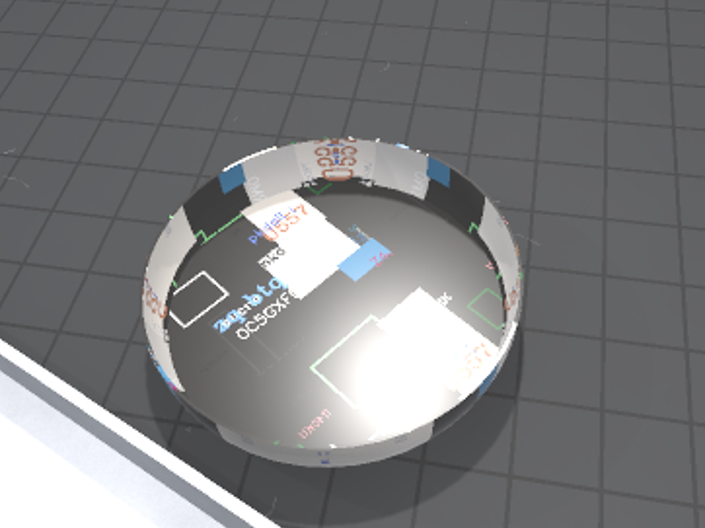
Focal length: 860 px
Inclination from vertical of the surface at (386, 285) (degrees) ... 90
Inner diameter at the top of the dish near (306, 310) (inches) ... 4.6
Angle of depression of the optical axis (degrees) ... 53
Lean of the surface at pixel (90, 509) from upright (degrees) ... 90
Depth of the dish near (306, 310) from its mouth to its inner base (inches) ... 0.8
